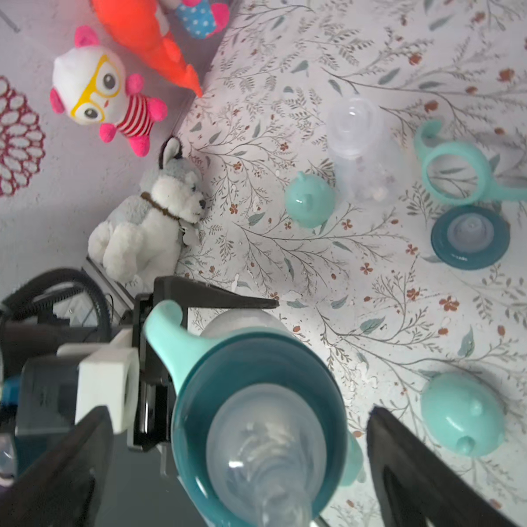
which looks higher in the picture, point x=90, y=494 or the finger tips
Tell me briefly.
In the picture, the finger tips appear higher than point x=90, y=494.

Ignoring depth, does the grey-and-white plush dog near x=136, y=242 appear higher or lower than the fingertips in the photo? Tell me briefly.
In the photo, the grey-and-white plush dog near x=136, y=242 appears higher than the fingertips.

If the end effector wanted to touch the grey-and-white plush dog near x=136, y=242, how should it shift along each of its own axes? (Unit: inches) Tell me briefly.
Go 6.7 in left, 4.1 in down and 14.7 in forward.

